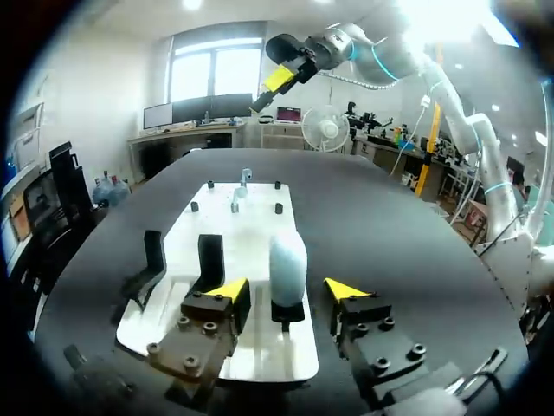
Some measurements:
<question>Find the distance between the case @ 287,263 and the camera. In m, please. Format: JSON</question>
<answer>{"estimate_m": 0.10}</answer>
<question>What's the camera depth reading for the surface at 216,276? In m, please. Format: JSON</question>
<answer>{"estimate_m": 0.13}</answer>
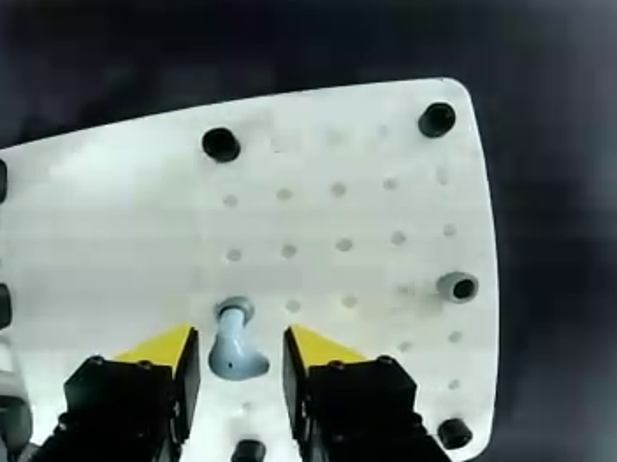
<question>Find the distance between the single grey earbud @ 234,343 and the camera. In m, please. Format: JSON</question>
<answer>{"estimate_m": 0.10}</answer>
<question>What's the camera depth reading for the board @ 327,192? In m, please. Format: JSON</question>
<answer>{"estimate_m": 0.13}</answer>
